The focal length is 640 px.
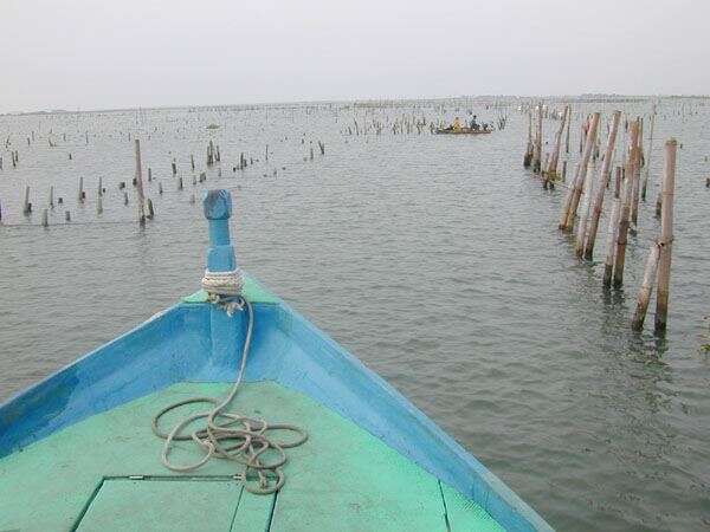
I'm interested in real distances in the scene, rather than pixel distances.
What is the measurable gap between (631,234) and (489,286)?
21.9 ft

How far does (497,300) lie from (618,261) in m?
2.71

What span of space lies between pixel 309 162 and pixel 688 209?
26577mm

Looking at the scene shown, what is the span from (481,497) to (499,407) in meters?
5.76

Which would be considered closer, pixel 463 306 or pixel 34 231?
pixel 463 306

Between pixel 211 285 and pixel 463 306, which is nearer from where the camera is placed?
pixel 211 285

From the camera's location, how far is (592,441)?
8414 mm

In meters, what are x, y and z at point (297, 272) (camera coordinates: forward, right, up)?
(16.78, -1.49, -0.17)

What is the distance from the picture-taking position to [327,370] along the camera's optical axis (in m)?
5.11

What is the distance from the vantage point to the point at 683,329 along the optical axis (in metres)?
11.7

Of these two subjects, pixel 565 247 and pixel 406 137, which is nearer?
pixel 565 247

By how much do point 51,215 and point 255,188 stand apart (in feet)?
33.3

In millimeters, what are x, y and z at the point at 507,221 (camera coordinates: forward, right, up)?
(22281, 5257, 1534)

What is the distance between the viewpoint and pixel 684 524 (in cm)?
679

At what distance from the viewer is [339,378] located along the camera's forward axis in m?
4.98

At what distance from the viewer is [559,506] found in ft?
23.4

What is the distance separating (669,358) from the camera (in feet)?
34.8

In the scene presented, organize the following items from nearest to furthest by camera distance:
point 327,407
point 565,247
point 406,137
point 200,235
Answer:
point 327,407 < point 565,247 < point 200,235 < point 406,137

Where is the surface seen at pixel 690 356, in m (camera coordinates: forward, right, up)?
(10.64, 5.54, -1.49)

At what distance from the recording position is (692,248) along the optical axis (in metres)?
17.5

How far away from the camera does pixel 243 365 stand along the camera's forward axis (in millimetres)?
5234

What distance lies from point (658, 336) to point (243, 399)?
8871mm

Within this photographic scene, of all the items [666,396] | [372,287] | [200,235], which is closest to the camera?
[666,396]
